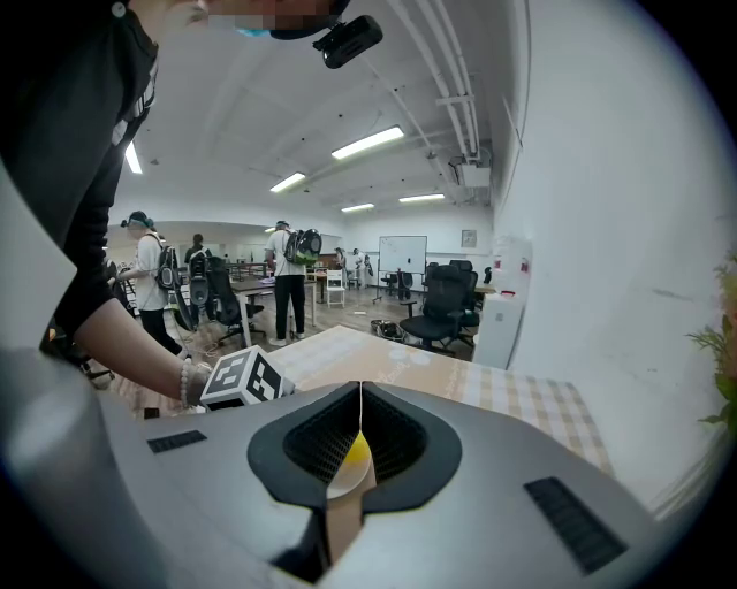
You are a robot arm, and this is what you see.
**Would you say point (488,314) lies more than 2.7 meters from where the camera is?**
No.

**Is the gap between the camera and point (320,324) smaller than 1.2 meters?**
No.

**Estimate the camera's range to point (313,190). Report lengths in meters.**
Roughly 4.67 meters.

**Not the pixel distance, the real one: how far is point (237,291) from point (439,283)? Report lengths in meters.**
Roughly 2.38 meters.

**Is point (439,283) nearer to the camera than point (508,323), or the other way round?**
Point (508,323).

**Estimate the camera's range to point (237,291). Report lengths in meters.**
Roughly 1.78 meters.

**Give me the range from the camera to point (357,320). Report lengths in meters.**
Roughly 3.18 meters.

